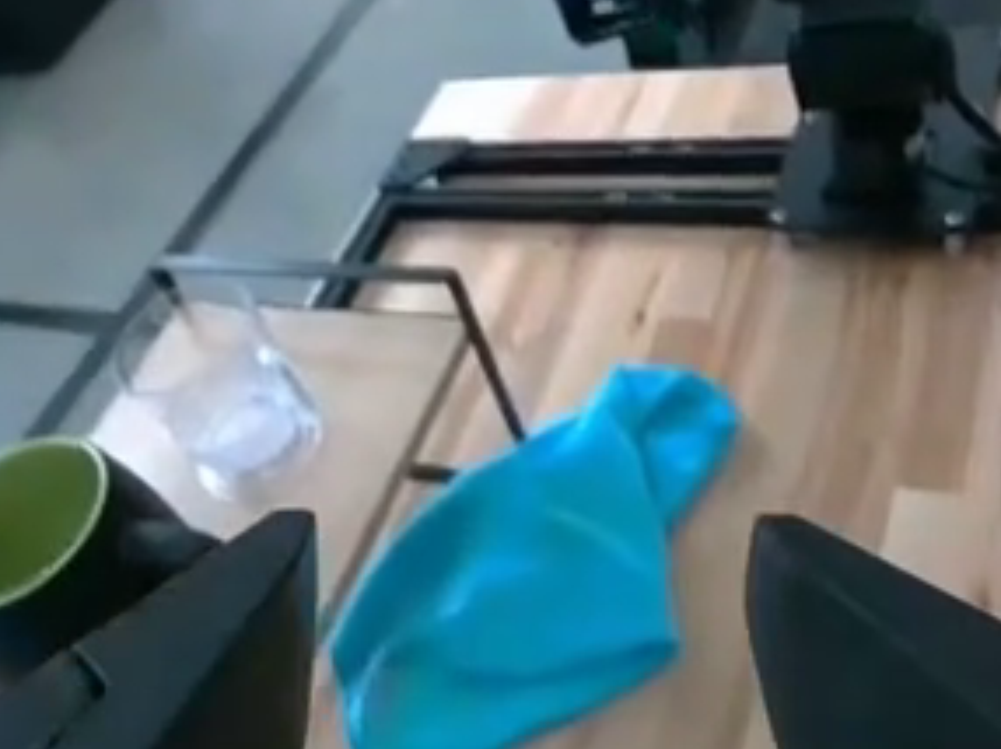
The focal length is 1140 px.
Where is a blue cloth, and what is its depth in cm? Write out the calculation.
Location: (505, 624)
Opposite edges: (344, 720), (720, 464)
Span in the image = sqrt((720 - 344)^2 + (720 - 464)^2) = 455 px
Actual span: about 25.6 cm
Depth = focal length * actual span / span in the image = 1140 * 25.6 / 455 = 64.1 cm
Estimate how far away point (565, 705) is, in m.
0.581
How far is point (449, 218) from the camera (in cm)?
91.0
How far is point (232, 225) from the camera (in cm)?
262.0
